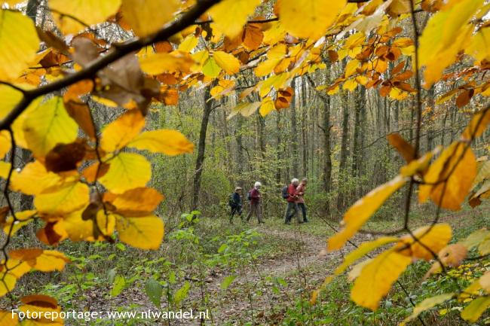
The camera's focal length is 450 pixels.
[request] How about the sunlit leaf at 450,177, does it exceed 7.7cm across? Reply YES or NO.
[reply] NO
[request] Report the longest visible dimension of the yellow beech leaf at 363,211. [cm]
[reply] 7.9
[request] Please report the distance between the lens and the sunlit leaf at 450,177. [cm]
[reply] 36.0
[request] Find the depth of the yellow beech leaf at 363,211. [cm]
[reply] 34.9
